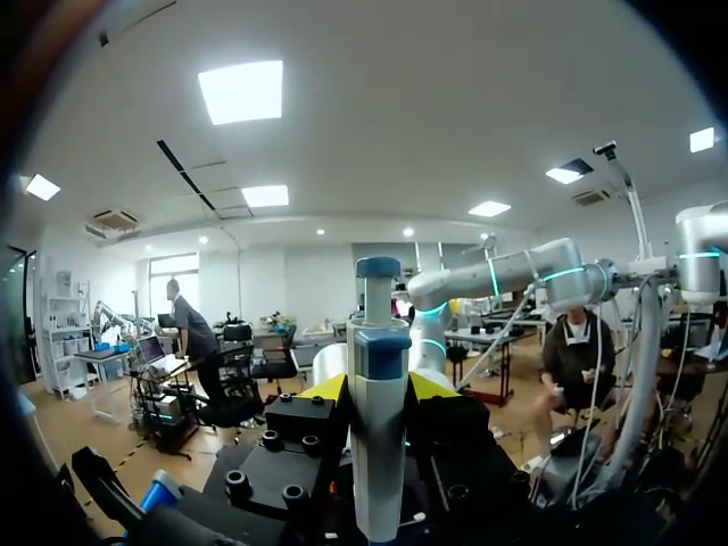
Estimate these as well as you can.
[request] the point at (278, 320) further than 9 m from cam
True or false?
[reply] false
[request] Could you work out the distance between the point at (529, 378) and the point at (314, 224)? Tell me briefly.
[reply] From the point at (529, 378) to the point at (314, 224) it is 4.08 m.
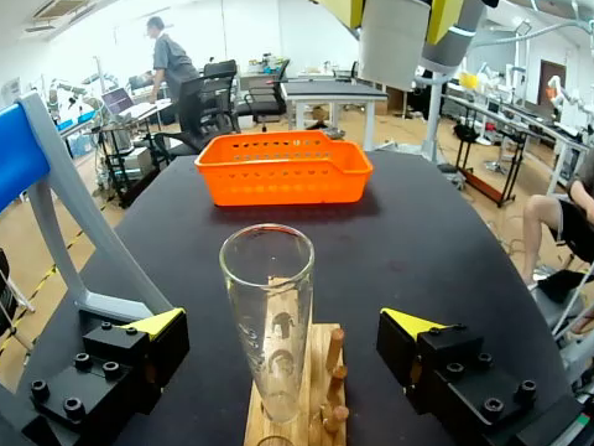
[request] the point at (92, 166) further than 5 m from cam
True or false?
[reply] false
[request] Could you work out the distance between the point at (331, 405) and the point at (448, 120)? Tell me briefly.
[reply] From the point at (331, 405) to the point at (448, 120) it is 5.45 m.
